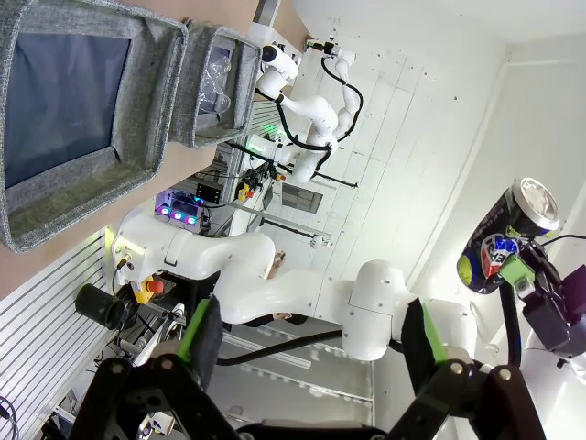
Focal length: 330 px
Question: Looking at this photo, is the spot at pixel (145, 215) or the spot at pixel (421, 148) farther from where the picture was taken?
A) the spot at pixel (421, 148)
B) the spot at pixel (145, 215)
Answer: A) the spot at pixel (421, 148)

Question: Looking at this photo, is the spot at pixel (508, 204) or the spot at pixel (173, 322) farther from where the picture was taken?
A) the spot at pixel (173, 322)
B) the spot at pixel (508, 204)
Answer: A) the spot at pixel (173, 322)

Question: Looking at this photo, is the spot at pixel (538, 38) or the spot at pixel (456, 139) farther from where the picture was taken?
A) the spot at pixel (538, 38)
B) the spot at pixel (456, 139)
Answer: B) the spot at pixel (456, 139)

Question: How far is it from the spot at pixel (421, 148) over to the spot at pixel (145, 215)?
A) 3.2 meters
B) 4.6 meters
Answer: A) 3.2 meters

